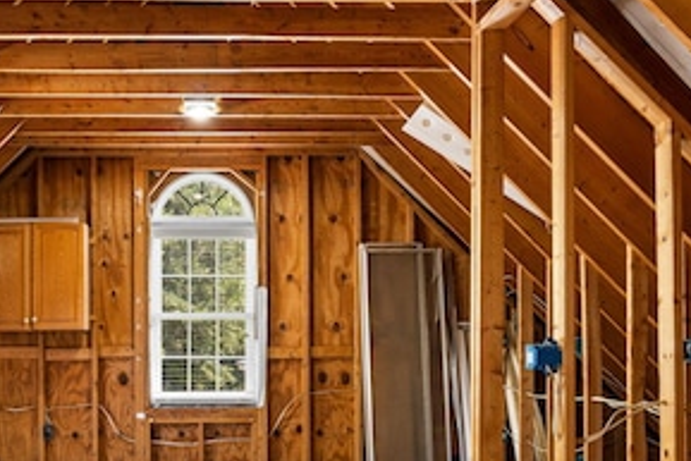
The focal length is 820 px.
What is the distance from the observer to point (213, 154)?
6252 millimetres

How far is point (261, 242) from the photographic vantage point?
630 centimetres

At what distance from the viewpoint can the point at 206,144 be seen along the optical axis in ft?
20.2

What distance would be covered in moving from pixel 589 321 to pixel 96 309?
11.5 feet

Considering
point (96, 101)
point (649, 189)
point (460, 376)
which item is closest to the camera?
point (649, 189)

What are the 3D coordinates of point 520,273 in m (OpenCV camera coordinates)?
(1.11, 0.30, 5.60)

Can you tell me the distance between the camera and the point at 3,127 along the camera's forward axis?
17.0 feet

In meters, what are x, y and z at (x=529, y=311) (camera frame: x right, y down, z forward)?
(1.16, 0.54, 5.51)

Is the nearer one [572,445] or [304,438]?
[572,445]

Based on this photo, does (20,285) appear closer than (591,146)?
No

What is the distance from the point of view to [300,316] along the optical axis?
6.31 meters

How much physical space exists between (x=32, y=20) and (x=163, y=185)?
8.87 feet

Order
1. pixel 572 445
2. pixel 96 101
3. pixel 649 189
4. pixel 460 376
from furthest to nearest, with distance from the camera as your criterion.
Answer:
1. pixel 460 376
2. pixel 96 101
3. pixel 649 189
4. pixel 572 445

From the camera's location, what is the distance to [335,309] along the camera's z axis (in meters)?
6.40

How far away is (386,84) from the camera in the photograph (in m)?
4.90

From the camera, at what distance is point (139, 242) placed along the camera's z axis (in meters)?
6.13

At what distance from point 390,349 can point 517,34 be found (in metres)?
2.93

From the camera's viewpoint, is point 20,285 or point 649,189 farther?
point 20,285

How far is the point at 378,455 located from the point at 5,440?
112 inches

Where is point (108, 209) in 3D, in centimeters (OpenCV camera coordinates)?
(-182, -17, 613)

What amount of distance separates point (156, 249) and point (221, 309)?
692 millimetres

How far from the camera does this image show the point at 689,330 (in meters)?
3.95

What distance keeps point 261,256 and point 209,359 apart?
2.99 ft
